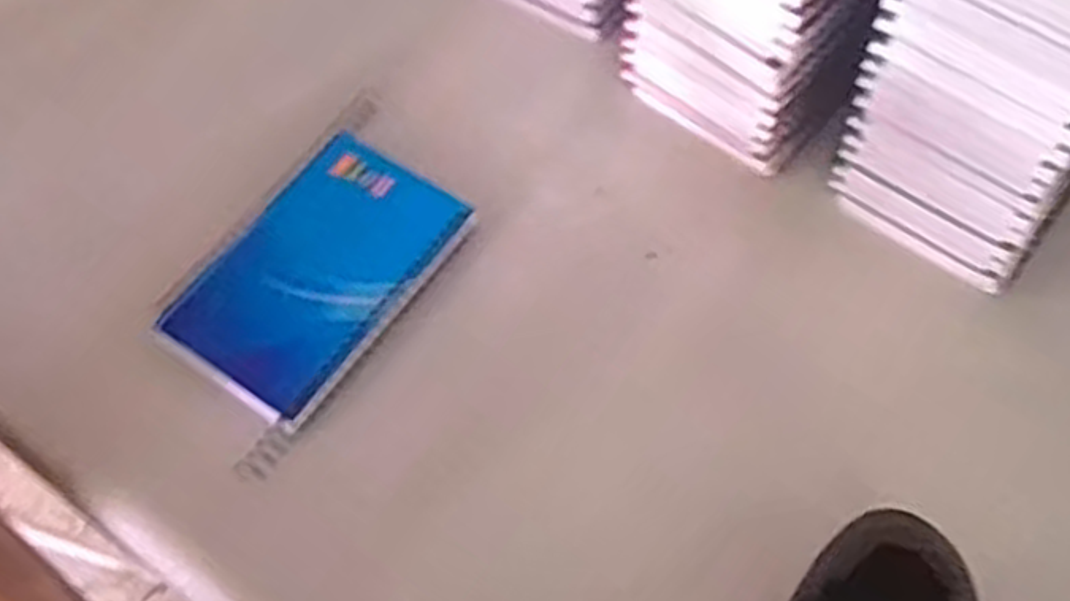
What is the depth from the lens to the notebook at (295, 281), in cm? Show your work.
Opposite edges: (410, 169), (223, 386)
Actual size across the view ≈ 13.2 cm
Size in pixels = √((410 − 223)² + (386 − 169)²) = 286 px
Focal length ≈ 1120 px
Depth = focal length × actual size / size in pixels = 1120 × 13.2 / 286 = 51.7 cm
